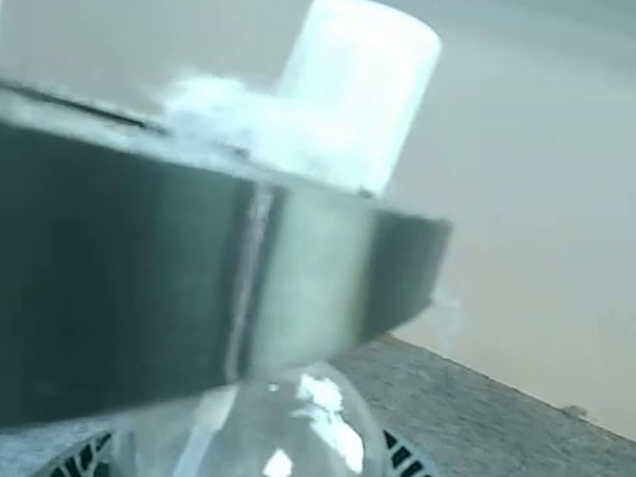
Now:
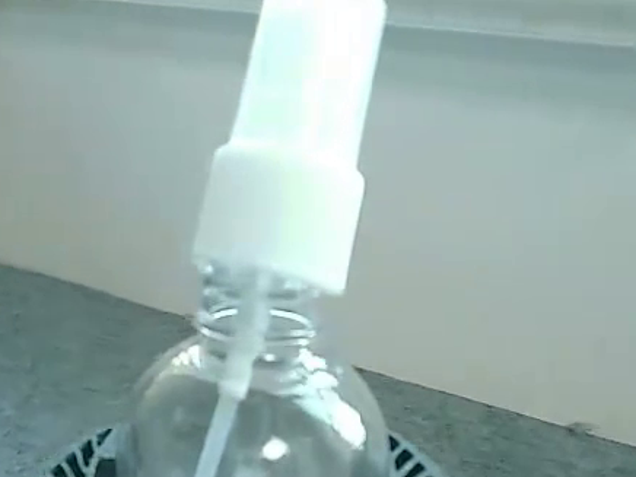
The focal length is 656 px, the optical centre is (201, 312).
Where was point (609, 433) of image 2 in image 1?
[601, 421]
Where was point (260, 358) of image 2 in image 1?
moved
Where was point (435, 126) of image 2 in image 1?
[493, 81]
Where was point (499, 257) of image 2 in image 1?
[529, 225]
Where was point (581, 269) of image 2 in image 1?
[608, 247]
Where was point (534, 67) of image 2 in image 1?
[602, 35]
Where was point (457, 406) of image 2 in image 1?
[457, 372]
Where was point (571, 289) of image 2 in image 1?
[593, 266]
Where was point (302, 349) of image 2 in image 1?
moved
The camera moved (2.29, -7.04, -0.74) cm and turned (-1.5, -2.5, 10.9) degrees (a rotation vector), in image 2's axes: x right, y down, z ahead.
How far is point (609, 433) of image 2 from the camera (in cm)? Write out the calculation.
Match in image 1: (601, 421)
Lens distortion: small
With the camera's turn undone = (601, 421) rotated by (1.5, 2.5, -10.9) degrees = (652, 324)
Shift in y = 324 - 433 = -109 px
Pixels from centre = 324 - 312 = 12 px
Depth = (focal length × move down - pixels from centre × move ahead) / shift = (656 × (-7.04) - 12 × (-0.74)) / (-109) = (-4618.24 - (-8.88)) / (-109) = -4609.36 / (-109) = 42.3 cm
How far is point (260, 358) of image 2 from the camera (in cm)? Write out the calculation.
Match in image 1: it moved, so can't triangulate
Estimated depth ≈ 9.5 cm
